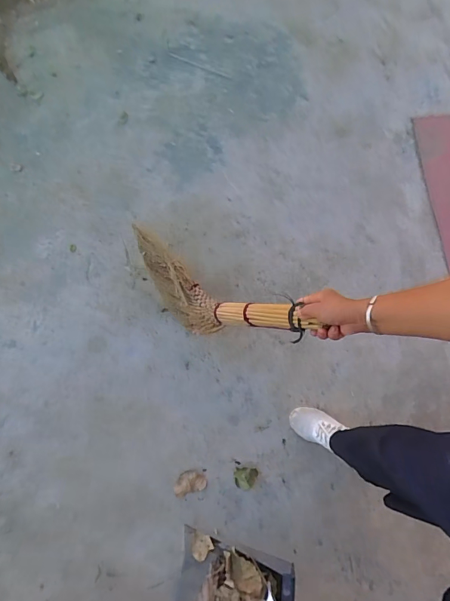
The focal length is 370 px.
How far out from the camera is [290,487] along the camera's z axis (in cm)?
103.7

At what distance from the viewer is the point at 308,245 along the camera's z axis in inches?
48.61

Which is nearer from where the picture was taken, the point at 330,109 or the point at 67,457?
the point at 67,457

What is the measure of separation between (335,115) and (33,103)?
1.123 metres

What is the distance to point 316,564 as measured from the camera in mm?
1013

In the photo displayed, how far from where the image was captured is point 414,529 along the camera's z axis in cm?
103.2

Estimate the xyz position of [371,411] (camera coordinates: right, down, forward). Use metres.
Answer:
(0.443, 0.336, 1.119)

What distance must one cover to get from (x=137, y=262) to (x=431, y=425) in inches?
40.95

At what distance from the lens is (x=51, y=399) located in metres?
1.107

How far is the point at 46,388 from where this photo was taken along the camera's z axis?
1116 millimetres

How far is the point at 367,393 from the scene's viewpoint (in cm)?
111.2

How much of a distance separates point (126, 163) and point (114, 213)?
0.636 ft

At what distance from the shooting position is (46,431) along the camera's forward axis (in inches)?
42.68

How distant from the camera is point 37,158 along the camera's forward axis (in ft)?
4.305

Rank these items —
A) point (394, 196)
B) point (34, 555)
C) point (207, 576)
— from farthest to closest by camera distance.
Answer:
point (394, 196) > point (34, 555) > point (207, 576)

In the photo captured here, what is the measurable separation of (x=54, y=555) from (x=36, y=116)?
1436 mm

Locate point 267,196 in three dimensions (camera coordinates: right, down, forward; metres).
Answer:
(0.146, -0.354, 1.268)

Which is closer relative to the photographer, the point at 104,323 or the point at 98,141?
the point at 104,323

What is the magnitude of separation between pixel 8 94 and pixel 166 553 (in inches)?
64.78

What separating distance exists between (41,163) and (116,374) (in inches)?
31.41

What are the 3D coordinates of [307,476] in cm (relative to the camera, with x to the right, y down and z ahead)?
(23.3, 49.6, 104.6)

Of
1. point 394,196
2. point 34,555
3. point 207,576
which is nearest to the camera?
point 207,576

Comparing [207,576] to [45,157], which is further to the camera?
[45,157]
